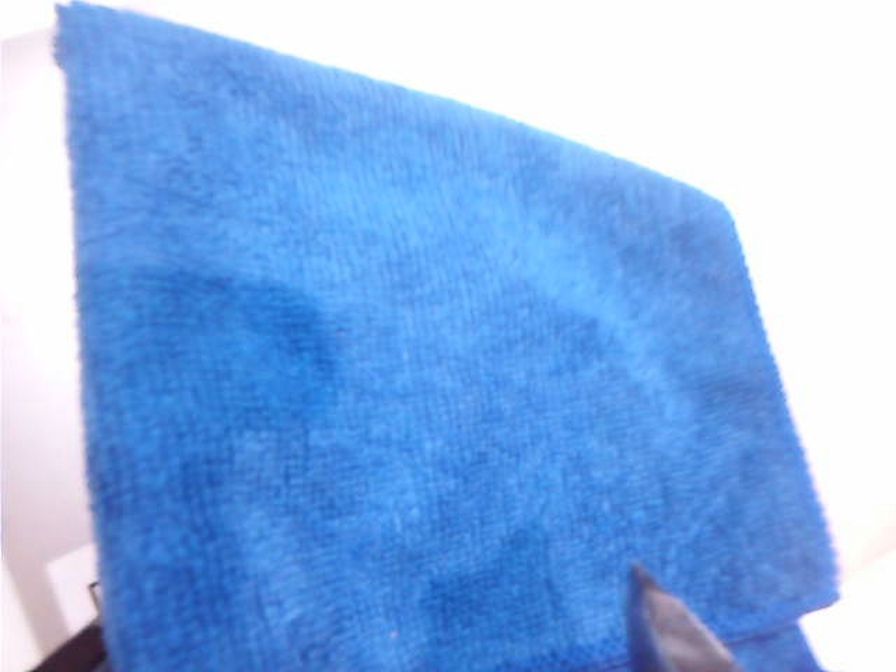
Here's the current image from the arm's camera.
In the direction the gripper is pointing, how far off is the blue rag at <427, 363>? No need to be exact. approx. 5 cm
